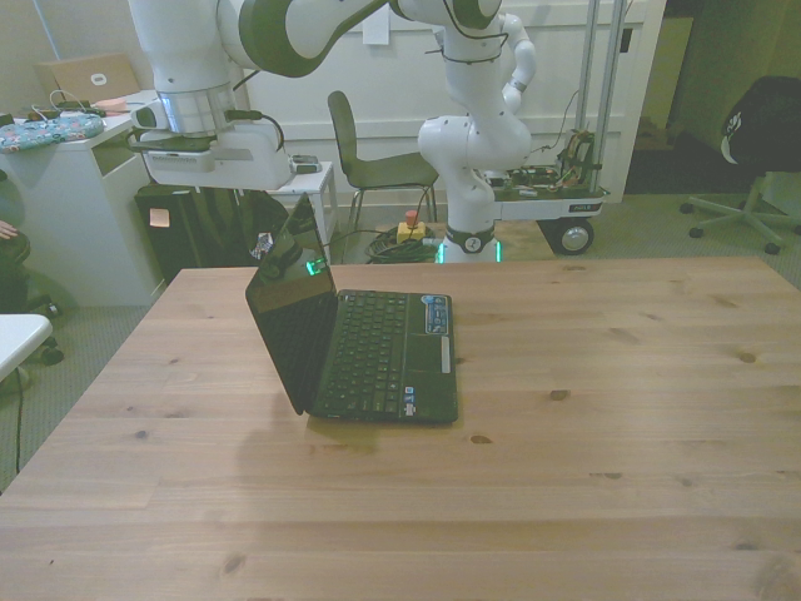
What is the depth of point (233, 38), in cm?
56.2
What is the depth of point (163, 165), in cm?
65.6
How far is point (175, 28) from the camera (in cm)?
52.6
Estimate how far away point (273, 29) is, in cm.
52.3
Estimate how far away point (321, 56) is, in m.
0.574
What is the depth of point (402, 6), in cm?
85.5
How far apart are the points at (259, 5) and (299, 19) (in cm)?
4.2
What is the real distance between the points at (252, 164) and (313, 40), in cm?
16.3
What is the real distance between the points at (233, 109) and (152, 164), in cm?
14.8
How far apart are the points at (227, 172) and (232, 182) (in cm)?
1.4
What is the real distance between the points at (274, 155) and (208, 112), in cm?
8.8
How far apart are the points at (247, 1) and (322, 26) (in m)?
0.082
